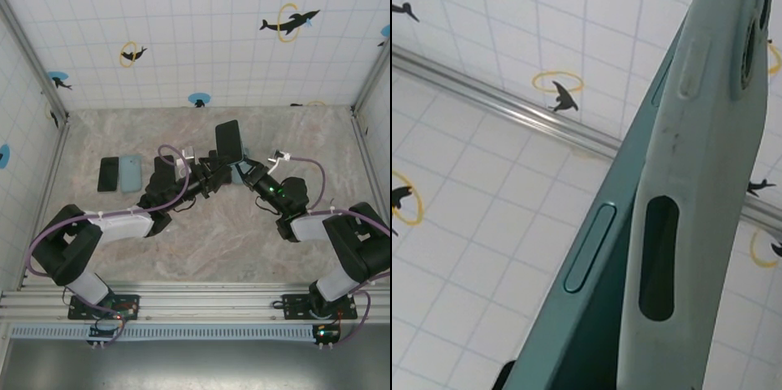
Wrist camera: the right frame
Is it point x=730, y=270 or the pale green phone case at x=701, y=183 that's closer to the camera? The pale green phone case at x=701, y=183, by the look of it.
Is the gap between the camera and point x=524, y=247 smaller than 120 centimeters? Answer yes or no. yes
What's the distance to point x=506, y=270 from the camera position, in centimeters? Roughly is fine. Roughly 80 centimeters.
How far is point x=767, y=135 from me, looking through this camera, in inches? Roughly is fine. Estimated at 27 inches.
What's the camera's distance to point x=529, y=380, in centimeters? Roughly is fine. Somewhere near 10 centimeters.
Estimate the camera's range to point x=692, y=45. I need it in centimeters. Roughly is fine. Maybe 10 centimeters.
